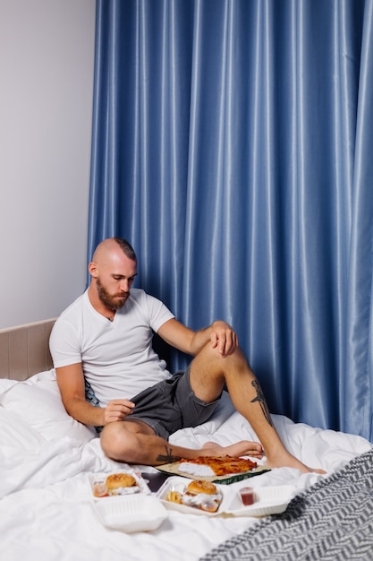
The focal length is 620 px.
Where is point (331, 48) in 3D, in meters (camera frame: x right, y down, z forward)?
(0.52, -0.83, 2.23)

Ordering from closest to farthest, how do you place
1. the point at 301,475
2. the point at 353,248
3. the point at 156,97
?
the point at 301,475 < the point at 353,248 < the point at 156,97

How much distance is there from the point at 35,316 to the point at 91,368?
0.40 m

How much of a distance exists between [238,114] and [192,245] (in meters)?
0.56

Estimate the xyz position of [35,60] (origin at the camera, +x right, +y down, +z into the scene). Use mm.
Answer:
(-599, -870, 2453)

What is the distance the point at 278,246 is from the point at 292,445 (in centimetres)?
74

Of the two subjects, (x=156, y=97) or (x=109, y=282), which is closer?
(x=109, y=282)

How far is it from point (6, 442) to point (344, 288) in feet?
4.18

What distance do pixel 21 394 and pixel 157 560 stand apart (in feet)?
2.99

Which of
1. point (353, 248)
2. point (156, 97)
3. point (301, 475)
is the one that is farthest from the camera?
point (156, 97)

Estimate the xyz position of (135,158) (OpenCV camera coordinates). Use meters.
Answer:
(-0.23, -0.54, 2.73)

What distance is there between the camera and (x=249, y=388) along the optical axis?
210cm

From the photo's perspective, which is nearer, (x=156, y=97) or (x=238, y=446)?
(x=238, y=446)

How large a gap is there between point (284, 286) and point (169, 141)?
0.79 meters

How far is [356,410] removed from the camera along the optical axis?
7.26ft

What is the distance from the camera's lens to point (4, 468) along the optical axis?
1698 mm

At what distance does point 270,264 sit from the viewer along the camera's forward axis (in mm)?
2377

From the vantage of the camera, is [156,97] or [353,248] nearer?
[353,248]

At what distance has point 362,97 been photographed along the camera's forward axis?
82.2 inches

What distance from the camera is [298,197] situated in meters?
2.29

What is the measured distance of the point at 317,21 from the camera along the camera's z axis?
87.7 inches

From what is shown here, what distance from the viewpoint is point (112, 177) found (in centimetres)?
273

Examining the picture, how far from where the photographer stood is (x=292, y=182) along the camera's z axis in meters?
2.33
